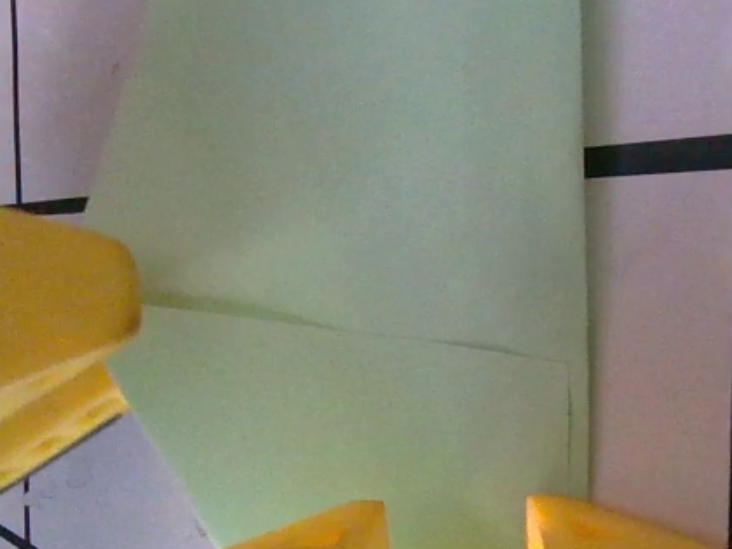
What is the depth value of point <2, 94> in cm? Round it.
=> 22
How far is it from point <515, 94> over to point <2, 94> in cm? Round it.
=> 18
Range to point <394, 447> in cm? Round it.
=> 11
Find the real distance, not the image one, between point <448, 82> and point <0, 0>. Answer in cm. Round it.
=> 17
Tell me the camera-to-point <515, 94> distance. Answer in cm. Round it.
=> 9
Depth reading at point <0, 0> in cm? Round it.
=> 21
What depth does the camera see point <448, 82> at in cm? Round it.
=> 10
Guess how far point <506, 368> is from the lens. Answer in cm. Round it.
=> 10
